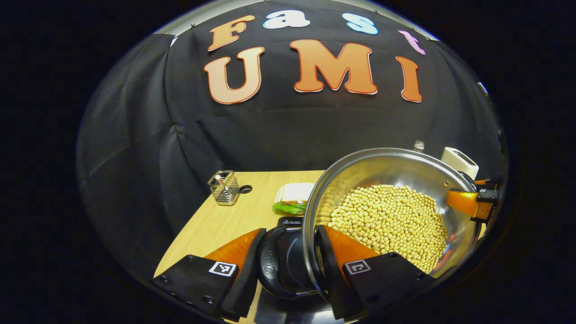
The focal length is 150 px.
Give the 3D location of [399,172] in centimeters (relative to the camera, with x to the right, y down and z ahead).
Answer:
(18.9, 1.8, 18.9)

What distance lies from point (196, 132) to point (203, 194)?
42.5cm

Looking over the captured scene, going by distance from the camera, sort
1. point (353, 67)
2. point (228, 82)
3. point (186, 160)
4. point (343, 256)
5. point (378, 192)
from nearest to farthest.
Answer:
point (343, 256), point (378, 192), point (353, 67), point (228, 82), point (186, 160)

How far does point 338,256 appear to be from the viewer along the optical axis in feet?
0.244

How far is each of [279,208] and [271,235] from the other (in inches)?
11.70

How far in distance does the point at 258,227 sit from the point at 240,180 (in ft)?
1.028

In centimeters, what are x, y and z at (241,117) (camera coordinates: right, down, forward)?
(-21.7, -24.3, 62.4)

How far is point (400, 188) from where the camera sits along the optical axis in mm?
189

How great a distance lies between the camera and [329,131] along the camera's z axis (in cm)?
61.4

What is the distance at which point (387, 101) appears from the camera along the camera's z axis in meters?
0.457

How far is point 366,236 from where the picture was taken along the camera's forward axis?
13.5 cm

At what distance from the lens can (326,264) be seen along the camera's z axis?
0.237ft

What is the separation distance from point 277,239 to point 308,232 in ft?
0.090

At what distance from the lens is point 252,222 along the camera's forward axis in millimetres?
382

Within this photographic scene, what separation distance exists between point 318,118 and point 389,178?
0.464 m

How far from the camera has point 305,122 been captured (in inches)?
23.94

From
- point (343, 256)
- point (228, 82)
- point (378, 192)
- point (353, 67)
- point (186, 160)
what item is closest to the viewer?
point (343, 256)

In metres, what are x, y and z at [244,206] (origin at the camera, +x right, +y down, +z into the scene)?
(-0.148, 0.170, 0.456)

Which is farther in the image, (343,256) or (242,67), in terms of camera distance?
(242,67)

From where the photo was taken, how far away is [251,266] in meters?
0.065

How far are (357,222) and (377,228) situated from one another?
1.22 inches

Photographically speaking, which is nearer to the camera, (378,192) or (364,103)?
(378,192)

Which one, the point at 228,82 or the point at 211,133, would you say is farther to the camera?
the point at 211,133
